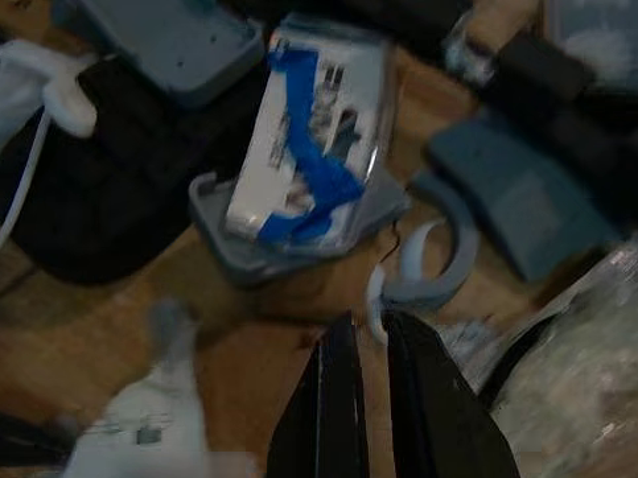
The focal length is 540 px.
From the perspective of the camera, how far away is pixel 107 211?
205mm

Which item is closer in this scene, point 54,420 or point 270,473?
point 270,473

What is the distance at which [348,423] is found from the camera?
0.075 meters

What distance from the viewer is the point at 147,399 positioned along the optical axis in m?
0.176

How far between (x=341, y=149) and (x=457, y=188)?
5.4cm

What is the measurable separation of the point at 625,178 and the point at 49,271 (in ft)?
0.736

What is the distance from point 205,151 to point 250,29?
6.0 cm

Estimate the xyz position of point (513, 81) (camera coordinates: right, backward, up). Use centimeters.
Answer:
(7.5, -20.7, 6.1)

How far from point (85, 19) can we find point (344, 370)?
0.236 metres

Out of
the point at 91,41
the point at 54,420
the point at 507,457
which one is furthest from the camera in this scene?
the point at 91,41

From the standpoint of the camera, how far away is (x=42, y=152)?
0.217 meters

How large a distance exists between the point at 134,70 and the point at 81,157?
0.168 ft

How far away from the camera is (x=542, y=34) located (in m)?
0.220

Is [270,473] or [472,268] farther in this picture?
[472,268]

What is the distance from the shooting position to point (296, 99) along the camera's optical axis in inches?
8.98

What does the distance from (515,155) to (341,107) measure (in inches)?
2.99

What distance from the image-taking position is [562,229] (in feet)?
0.674

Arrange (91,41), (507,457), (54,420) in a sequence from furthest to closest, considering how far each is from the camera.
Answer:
(91,41)
(54,420)
(507,457)

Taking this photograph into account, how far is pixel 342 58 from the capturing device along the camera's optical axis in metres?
0.235

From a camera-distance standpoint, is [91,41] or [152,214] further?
[91,41]

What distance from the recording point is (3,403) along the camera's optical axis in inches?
7.89

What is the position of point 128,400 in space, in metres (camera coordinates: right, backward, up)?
(-0.062, -0.176, -0.053)

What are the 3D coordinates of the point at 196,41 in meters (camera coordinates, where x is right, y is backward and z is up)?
(-0.054, -0.240, 0.087)
